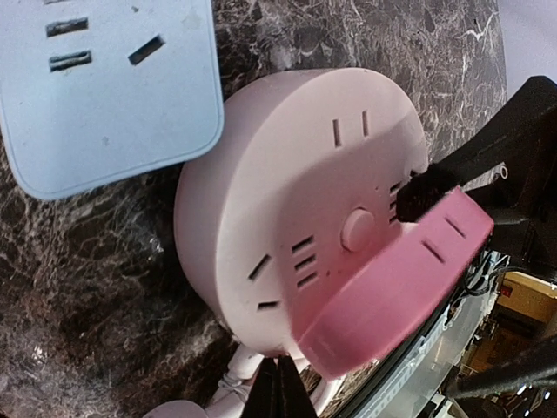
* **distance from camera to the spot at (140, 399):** 3.7 inches
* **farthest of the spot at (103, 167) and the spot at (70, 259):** The spot at (70, 259)
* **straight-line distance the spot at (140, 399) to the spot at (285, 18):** 6.0 inches
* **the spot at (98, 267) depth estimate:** 3.0 inches
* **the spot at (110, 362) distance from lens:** 3.3 inches
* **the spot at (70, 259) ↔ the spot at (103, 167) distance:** 1.6 inches
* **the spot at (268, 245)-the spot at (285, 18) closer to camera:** The spot at (268, 245)
